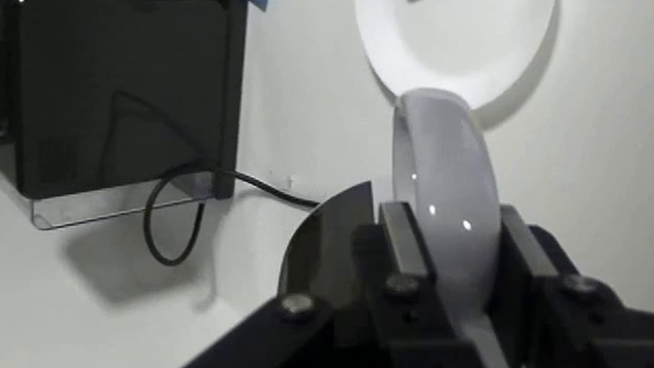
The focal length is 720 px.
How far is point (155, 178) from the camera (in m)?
0.738
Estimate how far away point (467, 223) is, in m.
0.156
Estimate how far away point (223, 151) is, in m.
0.785
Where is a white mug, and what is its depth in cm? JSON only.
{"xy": [441, 159], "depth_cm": 16.4}
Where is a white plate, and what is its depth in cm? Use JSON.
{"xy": [450, 31], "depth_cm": 53.8}
